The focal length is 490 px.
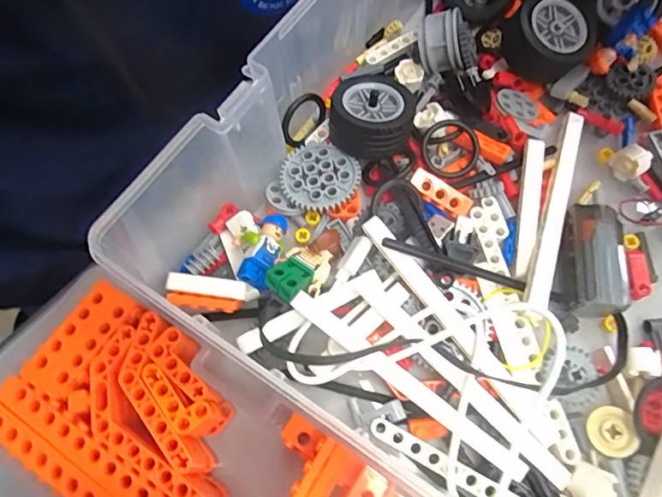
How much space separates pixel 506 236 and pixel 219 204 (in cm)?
14.1

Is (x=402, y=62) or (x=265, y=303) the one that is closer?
(x=265, y=303)

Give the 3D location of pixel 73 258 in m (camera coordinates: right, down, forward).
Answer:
(-0.150, 0.006, 0.283)

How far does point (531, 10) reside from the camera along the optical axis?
237 millimetres

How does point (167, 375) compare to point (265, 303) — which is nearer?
point (167, 375)

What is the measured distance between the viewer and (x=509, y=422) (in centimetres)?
20.0

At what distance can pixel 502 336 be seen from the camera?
0.716ft

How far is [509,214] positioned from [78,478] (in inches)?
8.51

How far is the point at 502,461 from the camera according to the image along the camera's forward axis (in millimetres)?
199

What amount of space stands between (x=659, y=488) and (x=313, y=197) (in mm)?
186

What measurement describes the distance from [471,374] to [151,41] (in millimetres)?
250

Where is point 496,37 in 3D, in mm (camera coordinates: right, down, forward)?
(93, -119, 275)

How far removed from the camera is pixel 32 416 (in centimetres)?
19.1

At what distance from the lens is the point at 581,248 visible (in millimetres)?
217

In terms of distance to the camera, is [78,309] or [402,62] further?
[402,62]

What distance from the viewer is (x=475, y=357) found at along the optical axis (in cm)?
20.4

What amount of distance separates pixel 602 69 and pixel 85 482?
0.311 metres

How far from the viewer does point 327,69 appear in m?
0.277

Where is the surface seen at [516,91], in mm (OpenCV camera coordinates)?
(99, -84, 260)

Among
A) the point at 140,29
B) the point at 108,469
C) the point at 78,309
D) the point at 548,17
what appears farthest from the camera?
the point at 140,29

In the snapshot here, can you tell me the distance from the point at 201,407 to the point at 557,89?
230 mm

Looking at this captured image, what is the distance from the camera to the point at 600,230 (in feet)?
0.709

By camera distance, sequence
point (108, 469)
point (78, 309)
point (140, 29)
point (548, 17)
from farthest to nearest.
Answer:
point (140, 29)
point (548, 17)
point (78, 309)
point (108, 469)
